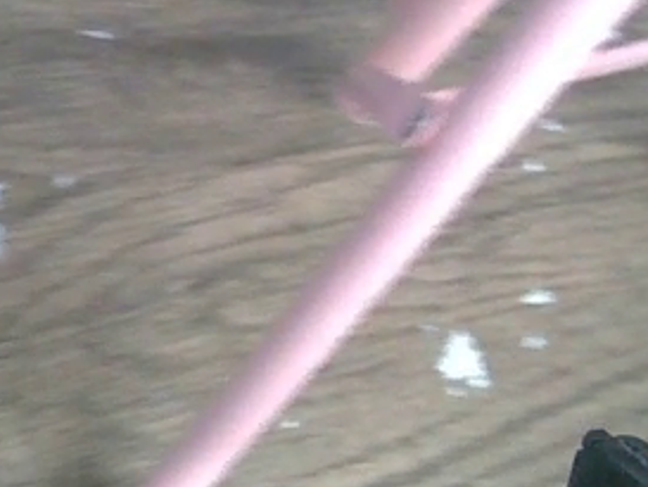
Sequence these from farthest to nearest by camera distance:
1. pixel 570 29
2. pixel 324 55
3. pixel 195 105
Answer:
1. pixel 324 55
2. pixel 195 105
3. pixel 570 29

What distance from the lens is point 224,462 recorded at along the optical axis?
0.715 feet

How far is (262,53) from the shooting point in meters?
0.342

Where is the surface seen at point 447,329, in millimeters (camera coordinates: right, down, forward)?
(40, 28, 331)

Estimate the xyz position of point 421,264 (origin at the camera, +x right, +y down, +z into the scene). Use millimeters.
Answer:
(33, 7, 336)

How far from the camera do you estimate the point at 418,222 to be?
0.177 m

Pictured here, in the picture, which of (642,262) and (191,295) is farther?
(642,262)

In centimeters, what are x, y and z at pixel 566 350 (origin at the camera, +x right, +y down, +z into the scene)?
(8.3, 3.6, 34.7)

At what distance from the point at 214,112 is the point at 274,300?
70mm

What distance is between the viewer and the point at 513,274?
35.1 cm

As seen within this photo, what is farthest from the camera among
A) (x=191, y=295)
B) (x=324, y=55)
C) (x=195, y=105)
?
(x=324, y=55)

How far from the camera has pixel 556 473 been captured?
0.327 m

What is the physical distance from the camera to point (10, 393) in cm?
26.2

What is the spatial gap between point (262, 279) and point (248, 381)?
0.107m

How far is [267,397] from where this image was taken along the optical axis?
20.4cm

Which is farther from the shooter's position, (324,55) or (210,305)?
(324,55)

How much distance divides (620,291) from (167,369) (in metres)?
0.177

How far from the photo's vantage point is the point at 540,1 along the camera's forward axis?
0.508ft

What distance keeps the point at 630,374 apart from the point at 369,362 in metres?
0.101

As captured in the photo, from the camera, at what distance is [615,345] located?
0.357 m

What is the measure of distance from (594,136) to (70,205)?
21.5cm

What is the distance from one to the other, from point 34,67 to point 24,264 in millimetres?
71
